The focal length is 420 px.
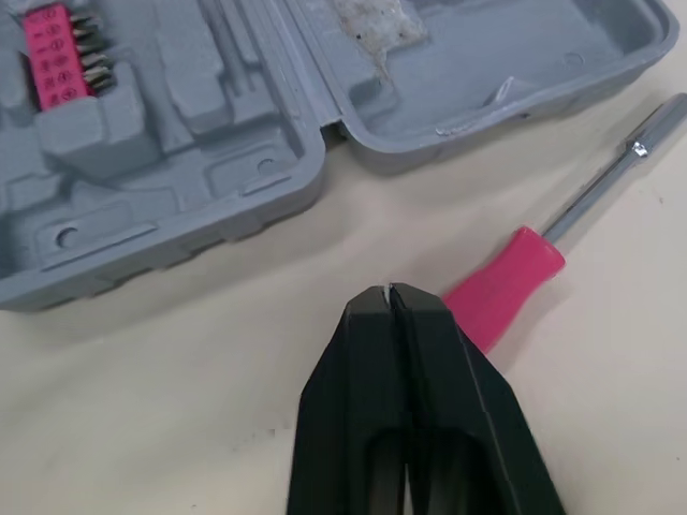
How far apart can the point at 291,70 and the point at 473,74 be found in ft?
0.23

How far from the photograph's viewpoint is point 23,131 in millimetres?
149

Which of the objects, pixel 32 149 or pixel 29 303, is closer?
pixel 29 303

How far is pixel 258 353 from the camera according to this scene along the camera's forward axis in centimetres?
13.0

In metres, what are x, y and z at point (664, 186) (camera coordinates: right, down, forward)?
(0.119, -0.027, 0.154)

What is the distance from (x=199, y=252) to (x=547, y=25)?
0.17 meters

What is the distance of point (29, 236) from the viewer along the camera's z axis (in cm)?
13.4

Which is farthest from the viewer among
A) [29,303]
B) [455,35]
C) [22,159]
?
[455,35]

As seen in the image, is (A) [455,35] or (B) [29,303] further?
(A) [455,35]

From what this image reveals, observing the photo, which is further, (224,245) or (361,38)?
(361,38)

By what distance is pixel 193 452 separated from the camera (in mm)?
123

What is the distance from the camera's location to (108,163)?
13.8 centimetres

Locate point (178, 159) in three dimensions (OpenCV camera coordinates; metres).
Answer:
(-0.057, -0.035, 0.144)

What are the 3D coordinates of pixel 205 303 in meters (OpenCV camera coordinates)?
(-0.044, 0.014, 0.134)

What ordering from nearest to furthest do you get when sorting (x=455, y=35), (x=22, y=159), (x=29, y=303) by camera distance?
(x=29, y=303)
(x=22, y=159)
(x=455, y=35)

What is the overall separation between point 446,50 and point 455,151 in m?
0.05

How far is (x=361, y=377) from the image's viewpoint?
2.45 inches

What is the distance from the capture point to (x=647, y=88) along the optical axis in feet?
0.55

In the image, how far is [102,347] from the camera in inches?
5.10

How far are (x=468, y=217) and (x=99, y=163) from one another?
4.98 inches

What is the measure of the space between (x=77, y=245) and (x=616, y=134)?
0.20 metres

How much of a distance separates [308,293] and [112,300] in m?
0.06

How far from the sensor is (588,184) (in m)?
0.15
